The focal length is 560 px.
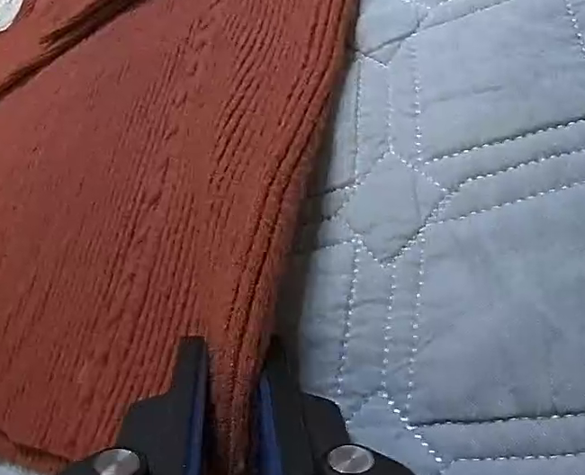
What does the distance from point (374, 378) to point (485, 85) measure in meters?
0.073

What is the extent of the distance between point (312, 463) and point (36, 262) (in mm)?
174

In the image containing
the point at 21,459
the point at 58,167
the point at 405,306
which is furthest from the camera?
the point at 58,167

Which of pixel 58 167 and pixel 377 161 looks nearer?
pixel 377 161

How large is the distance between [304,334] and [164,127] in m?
0.100

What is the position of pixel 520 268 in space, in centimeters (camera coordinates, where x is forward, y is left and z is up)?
(10.4, -4.6, -0.6)

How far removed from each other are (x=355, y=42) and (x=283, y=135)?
3.8 centimetres

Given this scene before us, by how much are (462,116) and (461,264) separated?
3.7 centimetres

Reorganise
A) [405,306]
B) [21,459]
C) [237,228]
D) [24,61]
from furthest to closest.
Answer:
[24,61] → [21,459] → [237,228] → [405,306]

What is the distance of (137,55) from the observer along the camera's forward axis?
0.776ft

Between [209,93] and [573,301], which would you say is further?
[209,93]

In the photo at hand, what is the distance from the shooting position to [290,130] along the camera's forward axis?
15.1cm

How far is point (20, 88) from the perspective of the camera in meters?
0.334

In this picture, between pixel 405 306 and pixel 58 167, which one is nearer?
pixel 405 306

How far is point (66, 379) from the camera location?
16.9 cm

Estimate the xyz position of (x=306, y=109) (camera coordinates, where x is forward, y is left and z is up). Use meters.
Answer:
(0.152, -0.004, 0.035)

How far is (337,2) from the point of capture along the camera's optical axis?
16.5 cm

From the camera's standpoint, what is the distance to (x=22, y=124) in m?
0.296

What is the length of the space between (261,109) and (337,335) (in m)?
0.073

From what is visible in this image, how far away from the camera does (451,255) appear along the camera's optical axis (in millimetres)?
115

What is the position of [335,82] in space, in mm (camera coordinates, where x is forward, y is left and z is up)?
(156, -13, 45)

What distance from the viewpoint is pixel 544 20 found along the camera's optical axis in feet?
0.396

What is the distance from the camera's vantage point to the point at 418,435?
0.106 metres
